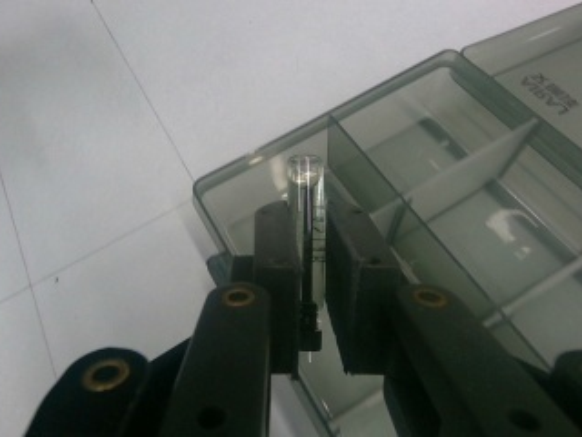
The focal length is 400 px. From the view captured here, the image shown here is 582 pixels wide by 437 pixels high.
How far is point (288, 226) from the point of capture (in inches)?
3.61

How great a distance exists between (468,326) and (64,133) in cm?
23.6

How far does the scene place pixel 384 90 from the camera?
174mm

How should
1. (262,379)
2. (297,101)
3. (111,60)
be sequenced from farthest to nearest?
(111,60)
(297,101)
(262,379)

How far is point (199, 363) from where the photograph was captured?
0.180ft

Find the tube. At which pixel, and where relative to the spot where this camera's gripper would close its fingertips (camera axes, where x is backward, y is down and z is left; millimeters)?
(304, 177), offset (18, -16, 0)

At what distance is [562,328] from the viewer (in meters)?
0.159

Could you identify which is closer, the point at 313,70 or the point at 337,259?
the point at 337,259

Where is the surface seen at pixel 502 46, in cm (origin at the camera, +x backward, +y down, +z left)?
(-22.4, -9.5, -11.7)

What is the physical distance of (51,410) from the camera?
50 mm

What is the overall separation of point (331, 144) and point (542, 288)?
10.5cm

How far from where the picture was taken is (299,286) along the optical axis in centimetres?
7.8

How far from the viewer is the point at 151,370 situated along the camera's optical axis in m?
0.060

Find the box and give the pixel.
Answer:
[468, 164]

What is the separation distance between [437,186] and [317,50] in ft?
0.430

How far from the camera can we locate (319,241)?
0.313ft

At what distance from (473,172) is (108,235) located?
0.169m

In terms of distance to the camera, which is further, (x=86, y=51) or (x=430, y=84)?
(x=86, y=51)

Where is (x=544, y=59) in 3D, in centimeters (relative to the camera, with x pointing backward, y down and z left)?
(-21.9, -8.6, -13.6)
